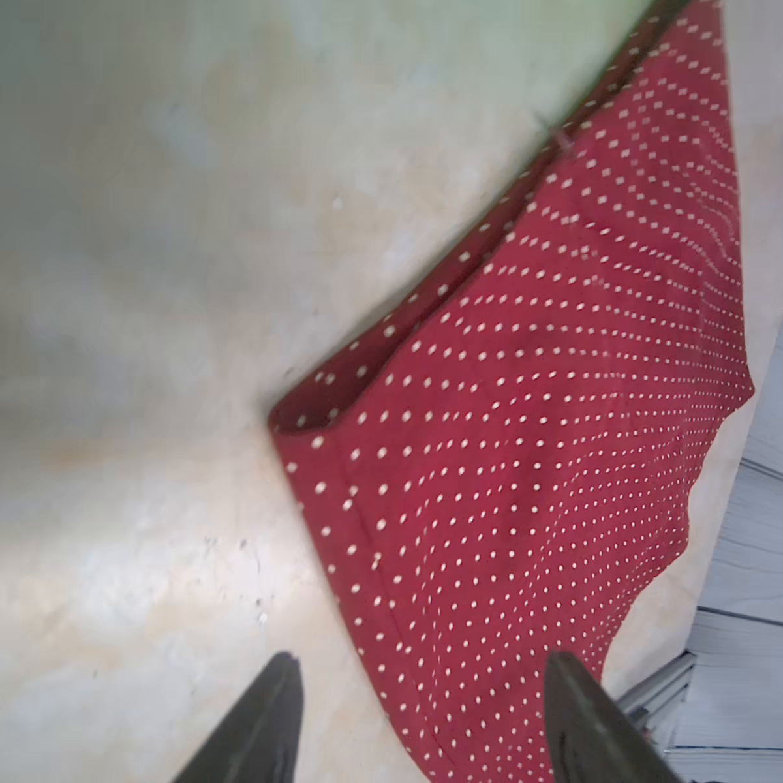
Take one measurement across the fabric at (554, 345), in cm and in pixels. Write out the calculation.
Actual size: about 38.8 cm
Opposite edges: (368, 673), (723, 51)
Size in the image = sqrt((723 - 368)^2 + (673 - 51)^2) = 716 px
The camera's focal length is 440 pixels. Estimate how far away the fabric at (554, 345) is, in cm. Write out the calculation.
Distance from the camera = focal length * actual size / size in the image = 440 * 38.8 / 716 = 23.8 cm
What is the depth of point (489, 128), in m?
0.189
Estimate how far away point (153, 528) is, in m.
0.132
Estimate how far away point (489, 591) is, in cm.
24.4
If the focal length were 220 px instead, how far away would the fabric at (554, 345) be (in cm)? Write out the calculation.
Distance from the camera = focal length * actual size / size in the image = 220 * 38.8 / 716 = 11.9 cm
